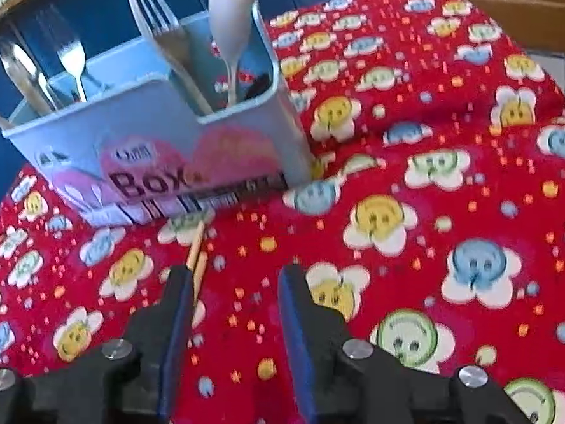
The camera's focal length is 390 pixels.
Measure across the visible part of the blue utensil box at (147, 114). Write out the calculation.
Physical span: about 12.5 cm
Opposite edges: (122, 45), (183, 214)
Span in the image = sqrt((183 - 122)^2 + (214 - 45)^2) = 180 px
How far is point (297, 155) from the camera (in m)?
0.242
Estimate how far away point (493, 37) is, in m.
0.278
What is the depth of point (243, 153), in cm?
23.0
